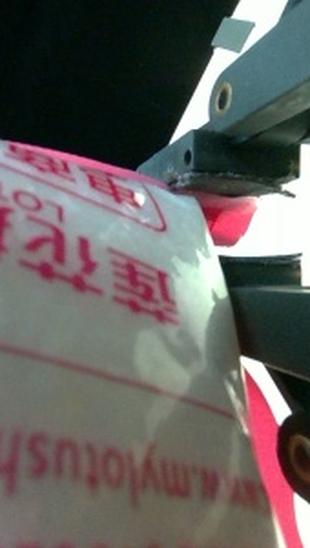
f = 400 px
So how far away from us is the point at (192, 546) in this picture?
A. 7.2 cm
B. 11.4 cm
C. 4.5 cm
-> C
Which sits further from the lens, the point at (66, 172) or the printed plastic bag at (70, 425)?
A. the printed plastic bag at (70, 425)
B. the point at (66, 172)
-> B
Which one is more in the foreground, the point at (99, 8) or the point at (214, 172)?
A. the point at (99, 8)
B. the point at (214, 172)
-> B
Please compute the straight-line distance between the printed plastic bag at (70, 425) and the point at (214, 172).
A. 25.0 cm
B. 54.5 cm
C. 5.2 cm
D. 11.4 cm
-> C
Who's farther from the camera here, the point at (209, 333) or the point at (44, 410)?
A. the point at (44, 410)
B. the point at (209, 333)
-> B
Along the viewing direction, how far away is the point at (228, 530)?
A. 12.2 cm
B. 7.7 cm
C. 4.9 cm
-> C
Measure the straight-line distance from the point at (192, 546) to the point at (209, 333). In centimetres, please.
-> 2.9 cm.
